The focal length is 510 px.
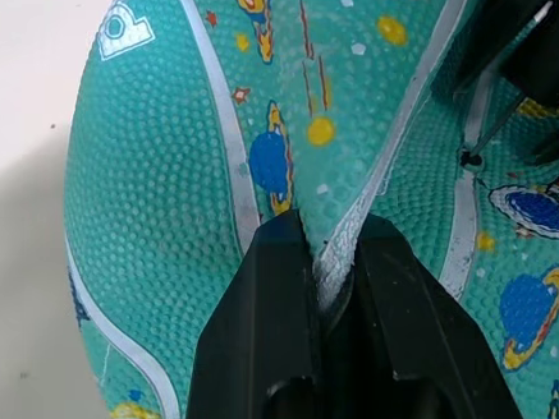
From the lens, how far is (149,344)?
11.4 cm

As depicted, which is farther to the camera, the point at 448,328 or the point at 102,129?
the point at 102,129

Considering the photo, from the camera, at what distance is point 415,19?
0.09m

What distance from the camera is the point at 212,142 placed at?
0.361 feet

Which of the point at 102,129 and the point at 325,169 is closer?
the point at 325,169

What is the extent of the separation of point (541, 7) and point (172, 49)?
85 millimetres

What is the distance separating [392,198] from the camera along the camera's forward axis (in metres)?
0.11

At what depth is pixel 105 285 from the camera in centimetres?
11.9

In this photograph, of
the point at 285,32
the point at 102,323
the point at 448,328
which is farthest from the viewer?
the point at 102,323

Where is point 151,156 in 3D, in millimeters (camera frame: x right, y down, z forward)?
(-29, -12, 114)

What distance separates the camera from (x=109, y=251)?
0.12 metres

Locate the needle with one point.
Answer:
(473, 143)

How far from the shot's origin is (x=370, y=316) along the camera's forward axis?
0.07 meters

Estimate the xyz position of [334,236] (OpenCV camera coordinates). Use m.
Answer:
(0.008, 0.004, 0.075)

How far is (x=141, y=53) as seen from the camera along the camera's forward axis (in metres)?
0.12

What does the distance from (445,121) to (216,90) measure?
0.06m

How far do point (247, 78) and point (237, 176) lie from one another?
2.1 cm

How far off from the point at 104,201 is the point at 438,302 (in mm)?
82
